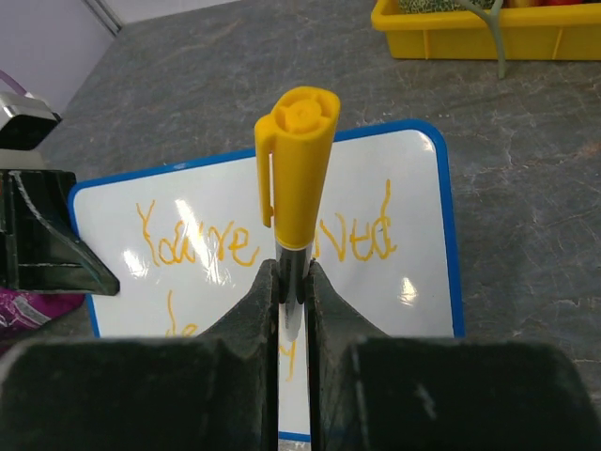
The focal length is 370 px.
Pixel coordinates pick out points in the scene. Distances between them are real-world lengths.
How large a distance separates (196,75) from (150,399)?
2.112ft

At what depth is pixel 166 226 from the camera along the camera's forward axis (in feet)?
0.92

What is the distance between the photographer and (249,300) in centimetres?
10.5

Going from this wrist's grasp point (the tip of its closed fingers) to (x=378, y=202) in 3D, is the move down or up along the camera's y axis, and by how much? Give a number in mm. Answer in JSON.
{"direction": "up", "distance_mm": 32}

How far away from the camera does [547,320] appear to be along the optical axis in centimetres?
26.9

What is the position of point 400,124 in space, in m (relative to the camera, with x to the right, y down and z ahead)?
(0.059, -0.059, 0.212)

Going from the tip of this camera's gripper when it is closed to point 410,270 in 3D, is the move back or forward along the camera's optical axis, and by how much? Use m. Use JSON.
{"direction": "forward", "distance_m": 0.073}

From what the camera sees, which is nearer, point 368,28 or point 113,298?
point 113,298

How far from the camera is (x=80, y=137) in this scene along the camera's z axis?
25.11 inches

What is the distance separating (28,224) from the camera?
0.30m

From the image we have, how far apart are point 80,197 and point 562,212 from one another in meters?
0.40

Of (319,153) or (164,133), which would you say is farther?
(164,133)

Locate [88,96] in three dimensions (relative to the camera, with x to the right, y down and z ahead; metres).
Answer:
(-0.407, -0.251, 0.703)

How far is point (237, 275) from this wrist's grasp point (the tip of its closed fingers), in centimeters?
12.4

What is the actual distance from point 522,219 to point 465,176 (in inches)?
2.53

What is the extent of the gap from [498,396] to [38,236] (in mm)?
357

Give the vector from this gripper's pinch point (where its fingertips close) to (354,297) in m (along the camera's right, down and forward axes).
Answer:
(0.038, 0.028, 0.087)

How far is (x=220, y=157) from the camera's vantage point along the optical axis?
256mm

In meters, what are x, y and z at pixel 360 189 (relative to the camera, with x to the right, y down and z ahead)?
(0.037, -0.022, 0.225)

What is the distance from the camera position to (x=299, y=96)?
0.207 ft

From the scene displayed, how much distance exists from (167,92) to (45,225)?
383mm

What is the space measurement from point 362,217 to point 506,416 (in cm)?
19.9

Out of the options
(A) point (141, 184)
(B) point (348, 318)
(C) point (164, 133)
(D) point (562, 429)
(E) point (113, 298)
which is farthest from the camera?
(C) point (164, 133)

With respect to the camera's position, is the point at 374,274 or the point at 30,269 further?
the point at 30,269

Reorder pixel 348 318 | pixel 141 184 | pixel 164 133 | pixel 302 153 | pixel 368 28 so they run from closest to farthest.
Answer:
pixel 302 153, pixel 348 318, pixel 141 184, pixel 368 28, pixel 164 133

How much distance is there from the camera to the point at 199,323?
11.12 inches

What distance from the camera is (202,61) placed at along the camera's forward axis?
614 millimetres
